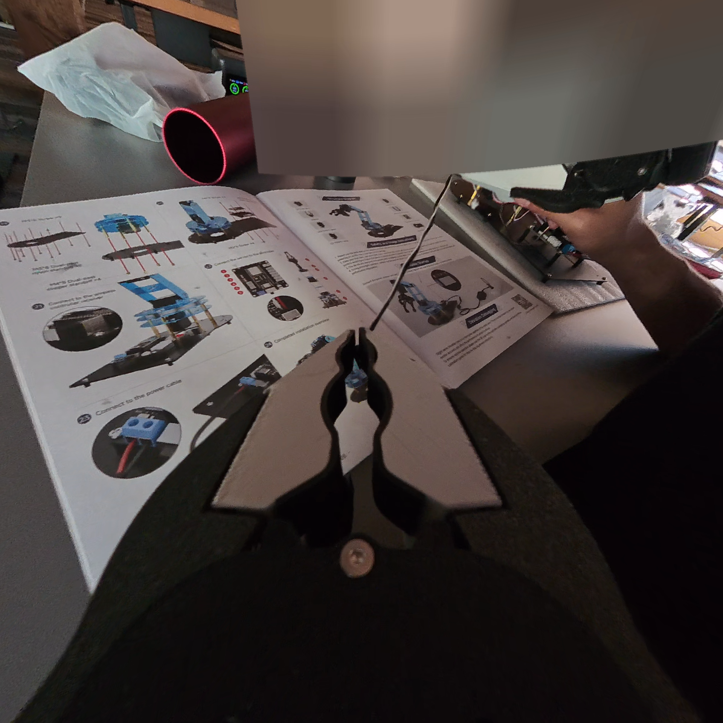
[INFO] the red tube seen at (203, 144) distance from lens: 13 in
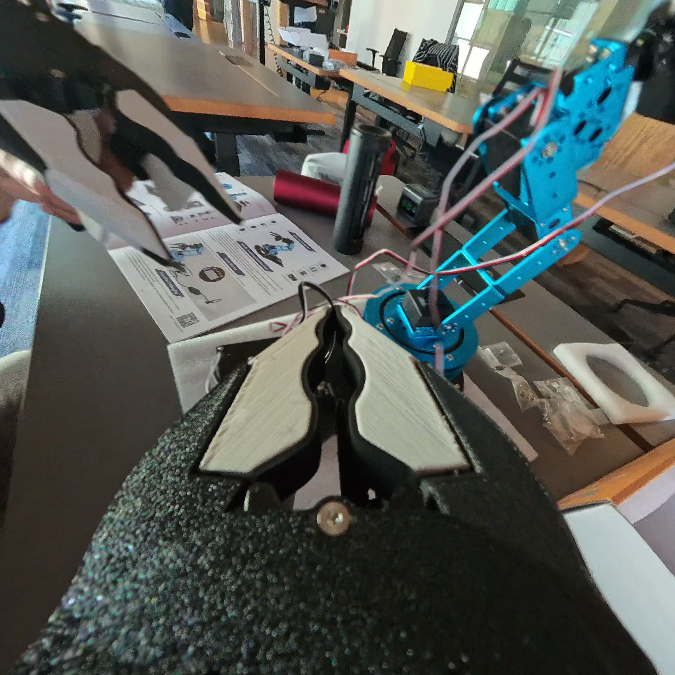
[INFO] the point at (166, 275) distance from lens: 15 in
